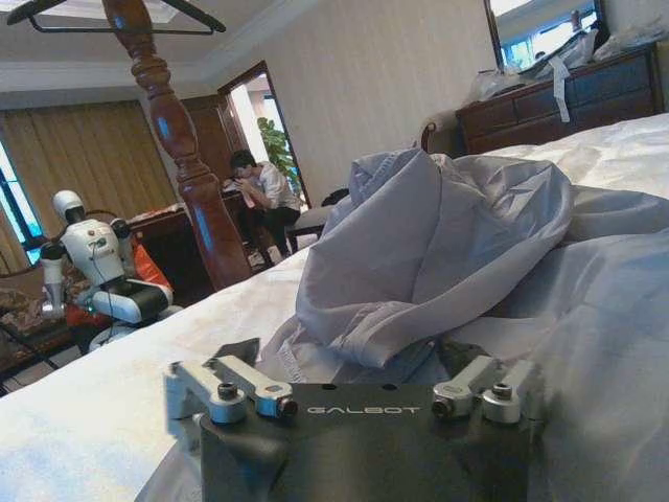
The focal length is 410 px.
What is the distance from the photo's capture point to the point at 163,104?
867 millimetres

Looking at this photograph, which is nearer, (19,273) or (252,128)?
(19,273)

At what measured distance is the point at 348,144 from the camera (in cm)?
423.7

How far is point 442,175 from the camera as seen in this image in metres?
0.312

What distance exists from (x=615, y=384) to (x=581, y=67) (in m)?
2.959

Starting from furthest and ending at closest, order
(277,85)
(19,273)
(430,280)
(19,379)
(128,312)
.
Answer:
(277,85)
(19,273)
(19,379)
(128,312)
(430,280)

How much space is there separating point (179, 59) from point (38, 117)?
1666 mm

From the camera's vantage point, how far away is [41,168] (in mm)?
4333

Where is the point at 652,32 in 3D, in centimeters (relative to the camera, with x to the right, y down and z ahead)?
(176.3, -120.6, 221.5)

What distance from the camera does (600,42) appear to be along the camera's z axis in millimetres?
2603

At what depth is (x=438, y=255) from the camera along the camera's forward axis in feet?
0.966

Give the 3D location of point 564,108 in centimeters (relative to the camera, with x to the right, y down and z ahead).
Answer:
(146.9, -90.9, 252.4)

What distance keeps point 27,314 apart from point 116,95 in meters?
2.772

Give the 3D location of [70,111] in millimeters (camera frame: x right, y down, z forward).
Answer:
(-2937, -1625, 4610)

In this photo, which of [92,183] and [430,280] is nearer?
[430,280]

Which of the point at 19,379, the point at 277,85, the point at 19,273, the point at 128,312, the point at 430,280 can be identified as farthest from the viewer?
the point at 277,85

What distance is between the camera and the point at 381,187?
0.996 ft

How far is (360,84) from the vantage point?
12.842 feet

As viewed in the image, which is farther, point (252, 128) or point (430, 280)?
point (252, 128)

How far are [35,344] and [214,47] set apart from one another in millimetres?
3715

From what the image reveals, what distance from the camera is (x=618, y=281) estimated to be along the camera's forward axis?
0.164 metres

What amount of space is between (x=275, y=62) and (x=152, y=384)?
462.8 cm

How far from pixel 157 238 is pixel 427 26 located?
9.157 ft
